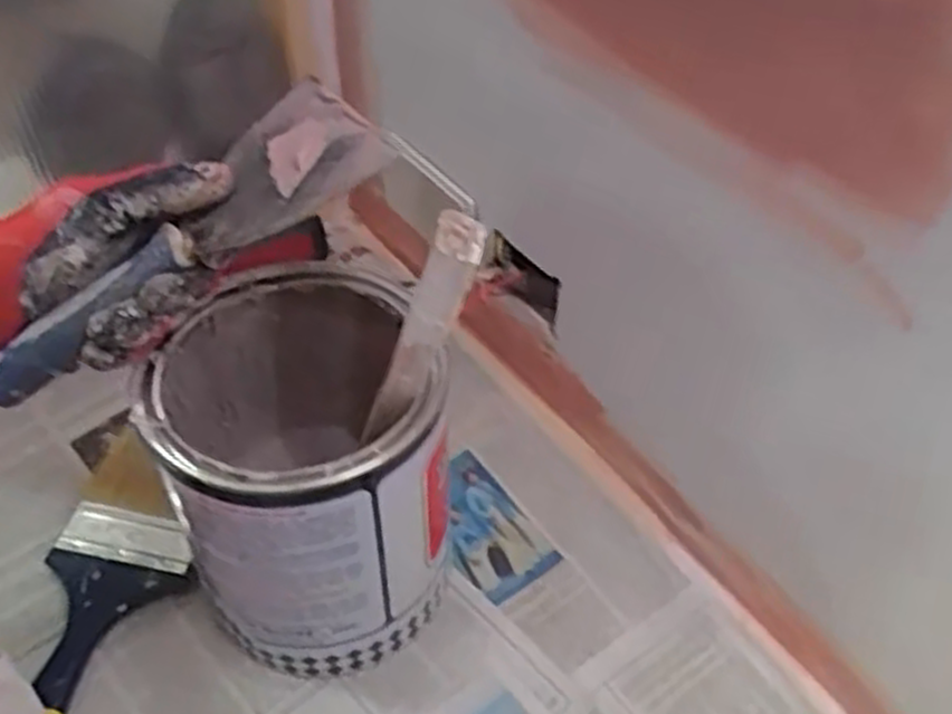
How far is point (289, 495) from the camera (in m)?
0.468
